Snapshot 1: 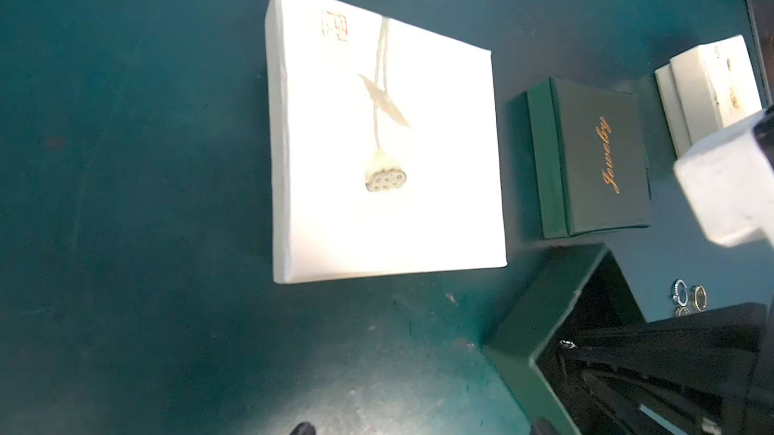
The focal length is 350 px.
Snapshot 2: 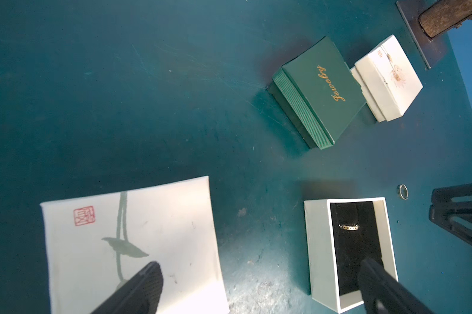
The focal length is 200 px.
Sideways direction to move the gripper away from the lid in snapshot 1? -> left
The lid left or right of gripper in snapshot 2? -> left
